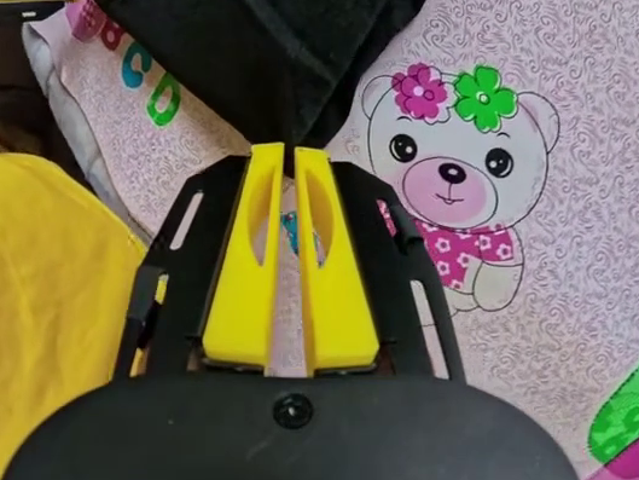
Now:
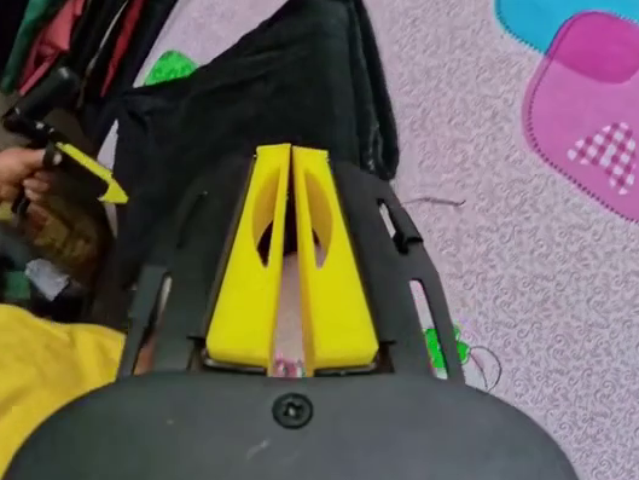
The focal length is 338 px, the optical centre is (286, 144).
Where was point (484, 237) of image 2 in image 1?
out of view
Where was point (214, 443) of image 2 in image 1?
on the gripper
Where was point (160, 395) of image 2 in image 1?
on the gripper
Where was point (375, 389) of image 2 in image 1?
on the gripper
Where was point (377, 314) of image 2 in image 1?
on the gripper
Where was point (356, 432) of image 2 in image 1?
on the gripper
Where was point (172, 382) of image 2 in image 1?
on the gripper
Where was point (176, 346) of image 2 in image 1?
on the gripper
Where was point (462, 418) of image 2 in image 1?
on the gripper
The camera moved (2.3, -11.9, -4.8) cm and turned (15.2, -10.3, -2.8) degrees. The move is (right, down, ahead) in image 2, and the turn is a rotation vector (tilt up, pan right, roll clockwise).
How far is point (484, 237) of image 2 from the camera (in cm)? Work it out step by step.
Same point in image 1: out of view, so can't triangulate
Estimated depth ≈ 20.2 cm
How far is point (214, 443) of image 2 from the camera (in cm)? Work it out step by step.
Same point in image 1: it moves with the camera, so can't triangulate
Estimated depth ≈ 3.8 cm
